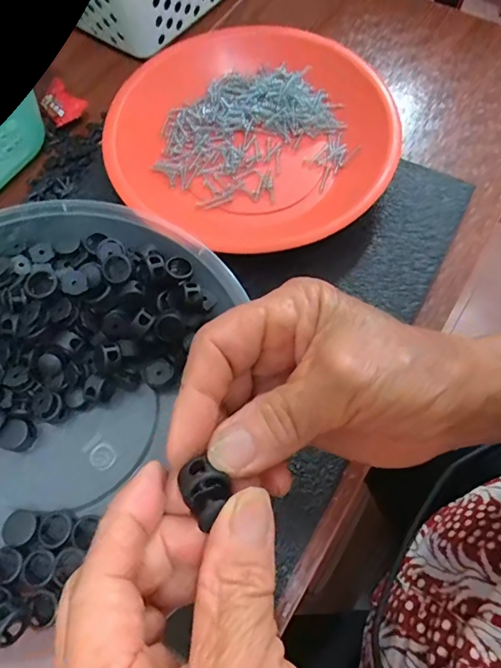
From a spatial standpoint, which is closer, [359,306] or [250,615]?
[250,615]

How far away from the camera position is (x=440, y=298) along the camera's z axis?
28.9cm

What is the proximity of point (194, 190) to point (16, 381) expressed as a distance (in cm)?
16.7

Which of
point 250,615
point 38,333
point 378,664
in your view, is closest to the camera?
point 250,615

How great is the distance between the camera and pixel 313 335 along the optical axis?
163mm

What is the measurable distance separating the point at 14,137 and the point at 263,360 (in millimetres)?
260

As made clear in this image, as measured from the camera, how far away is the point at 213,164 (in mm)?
310

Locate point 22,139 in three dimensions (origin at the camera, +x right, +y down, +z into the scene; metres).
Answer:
(-0.161, -0.137, 0.310)

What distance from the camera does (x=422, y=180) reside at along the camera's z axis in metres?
0.306

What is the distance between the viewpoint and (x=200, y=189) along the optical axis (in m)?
0.305

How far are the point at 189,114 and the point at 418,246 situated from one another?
190 millimetres

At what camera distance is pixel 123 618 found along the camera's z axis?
112 millimetres

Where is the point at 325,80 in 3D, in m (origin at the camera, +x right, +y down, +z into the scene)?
(0.055, -0.187, 0.323)

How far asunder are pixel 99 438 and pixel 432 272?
8.84 inches

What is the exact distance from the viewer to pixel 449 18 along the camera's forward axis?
14.93 inches

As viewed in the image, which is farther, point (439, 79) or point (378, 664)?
point (439, 79)

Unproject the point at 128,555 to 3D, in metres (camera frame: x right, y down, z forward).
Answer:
(-0.035, 0.064, 0.127)

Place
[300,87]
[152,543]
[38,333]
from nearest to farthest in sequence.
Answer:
[152,543] → [38,333] → [300,87]

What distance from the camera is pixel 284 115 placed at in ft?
1.039

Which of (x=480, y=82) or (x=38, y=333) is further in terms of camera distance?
(x=480, y=82)

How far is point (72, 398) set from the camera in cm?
24.7

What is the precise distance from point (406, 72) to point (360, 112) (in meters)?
0.078

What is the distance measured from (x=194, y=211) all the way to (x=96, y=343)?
0.111 m
